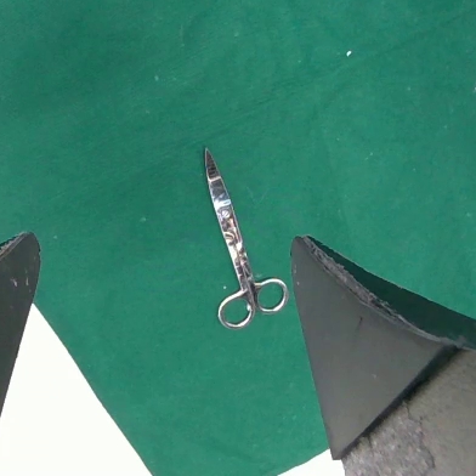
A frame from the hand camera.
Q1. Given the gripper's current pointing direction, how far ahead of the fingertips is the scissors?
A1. I'd say 3.1 inches.

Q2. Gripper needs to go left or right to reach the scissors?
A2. Right.

